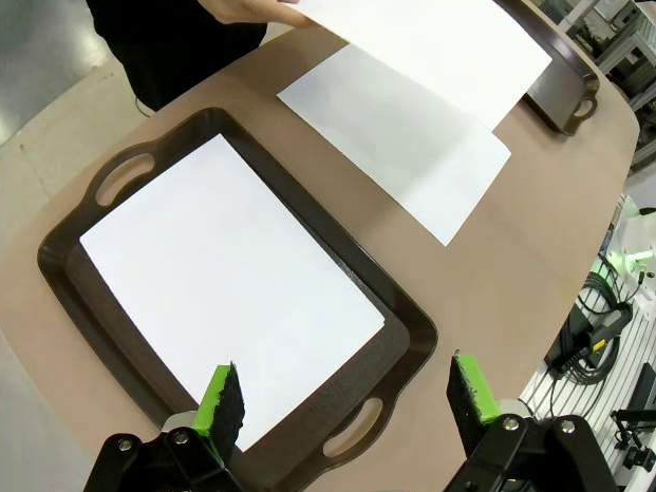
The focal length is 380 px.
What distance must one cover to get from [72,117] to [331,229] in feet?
5.052

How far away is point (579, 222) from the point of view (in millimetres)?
547

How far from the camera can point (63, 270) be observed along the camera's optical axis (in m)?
0.364

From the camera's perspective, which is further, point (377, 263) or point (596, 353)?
point (596, 353)

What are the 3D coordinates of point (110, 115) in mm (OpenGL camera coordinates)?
(-922, 562, -1373)

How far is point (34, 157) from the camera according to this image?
49.46 inches

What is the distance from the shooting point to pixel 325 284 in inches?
16.65

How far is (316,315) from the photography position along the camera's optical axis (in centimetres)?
41.2

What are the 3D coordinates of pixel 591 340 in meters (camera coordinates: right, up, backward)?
(0.520, -0.182, -0.610)

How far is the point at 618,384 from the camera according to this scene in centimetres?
65.9

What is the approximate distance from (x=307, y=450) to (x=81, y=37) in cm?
207.9

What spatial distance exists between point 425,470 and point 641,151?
2374mm

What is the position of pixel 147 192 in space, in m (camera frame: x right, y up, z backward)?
(-0.210, 0.063, -0.407)

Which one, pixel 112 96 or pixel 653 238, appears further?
pixel 112 96

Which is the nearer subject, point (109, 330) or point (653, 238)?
point (109, 330)

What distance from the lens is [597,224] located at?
0.559 metres

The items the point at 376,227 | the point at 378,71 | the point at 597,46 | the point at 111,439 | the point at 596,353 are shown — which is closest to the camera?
the point at 111,439

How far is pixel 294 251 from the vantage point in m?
0.425

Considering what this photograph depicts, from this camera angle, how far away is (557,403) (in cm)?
61.1

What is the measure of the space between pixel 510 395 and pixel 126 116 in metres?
1.625

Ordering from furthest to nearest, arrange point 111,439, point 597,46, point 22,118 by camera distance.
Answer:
point 597,46 > point 22,118 > point 111,439

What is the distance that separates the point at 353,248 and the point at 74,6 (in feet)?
7.353

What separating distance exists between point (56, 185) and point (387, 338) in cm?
147.4
